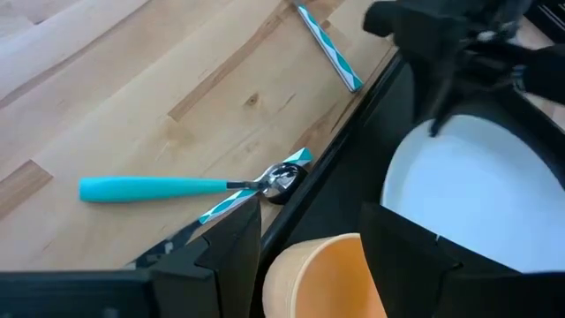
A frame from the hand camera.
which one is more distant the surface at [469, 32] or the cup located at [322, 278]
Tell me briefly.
The cup located at [322, 278].
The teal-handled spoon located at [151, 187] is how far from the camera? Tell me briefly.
About 22.9cm from the camera.
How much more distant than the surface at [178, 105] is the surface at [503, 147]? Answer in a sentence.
The surface at [503, 147] is farther by 10.3cm.
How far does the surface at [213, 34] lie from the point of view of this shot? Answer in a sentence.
I'd say 29.8cm.
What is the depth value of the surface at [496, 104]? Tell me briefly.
Roughly 40.4cm from the viewpoint.
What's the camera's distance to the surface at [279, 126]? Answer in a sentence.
I'd say 29.1cm.
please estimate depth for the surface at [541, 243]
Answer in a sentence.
I'd estimate 34.4cm.
